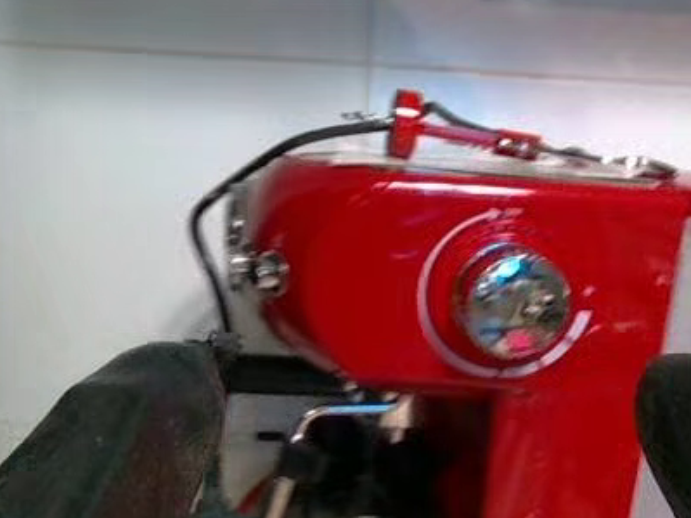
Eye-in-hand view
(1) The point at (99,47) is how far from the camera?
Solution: approximately 0.497 meters
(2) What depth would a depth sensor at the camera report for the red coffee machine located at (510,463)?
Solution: approximately 0.314 meters
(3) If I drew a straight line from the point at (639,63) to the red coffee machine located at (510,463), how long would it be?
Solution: approximately 0.340 meters
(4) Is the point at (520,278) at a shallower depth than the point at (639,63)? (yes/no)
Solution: yes
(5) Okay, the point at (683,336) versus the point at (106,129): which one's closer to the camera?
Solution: the point at (683,336)
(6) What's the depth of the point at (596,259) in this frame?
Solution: approximately 0.293 meters
